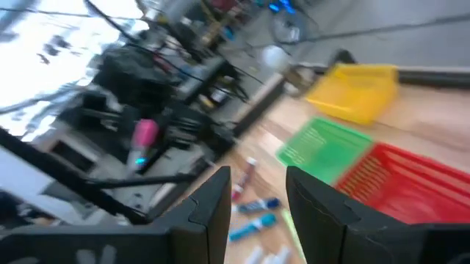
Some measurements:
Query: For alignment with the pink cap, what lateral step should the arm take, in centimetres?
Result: left 15.2 cm
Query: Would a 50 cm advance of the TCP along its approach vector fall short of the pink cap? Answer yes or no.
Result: no
